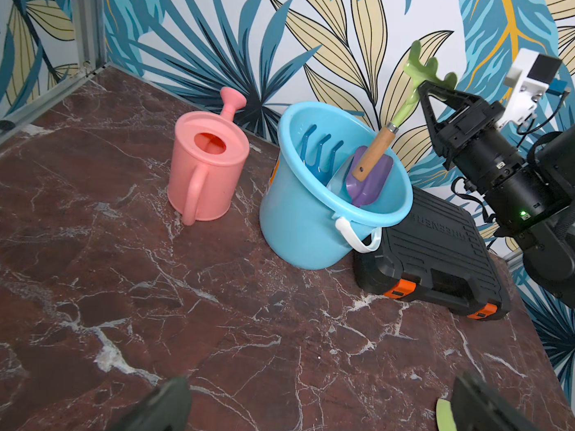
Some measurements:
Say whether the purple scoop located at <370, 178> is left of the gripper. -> no
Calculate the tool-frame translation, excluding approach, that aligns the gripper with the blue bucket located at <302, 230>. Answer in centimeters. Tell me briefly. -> Move 2.4 centimeters left and 8.8 centimeters down.
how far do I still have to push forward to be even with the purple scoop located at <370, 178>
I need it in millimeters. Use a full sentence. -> Counting only the direction the gripper points, the purple scoop located at <370, 178> is ahead of the jaw tips by 379 millimeters.
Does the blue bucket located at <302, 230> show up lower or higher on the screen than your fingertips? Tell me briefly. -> The blue bucket located at <302, 230> is higher in the photo.
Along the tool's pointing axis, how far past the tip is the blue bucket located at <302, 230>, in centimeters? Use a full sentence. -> For the fingertips to be even with the blue bucket located at <302, 230>, the arm must advance 27.8 centimeters.
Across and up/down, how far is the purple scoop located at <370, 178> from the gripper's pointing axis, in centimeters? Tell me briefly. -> Shift 8.4 centimeters right and 5.0 centimeters down.
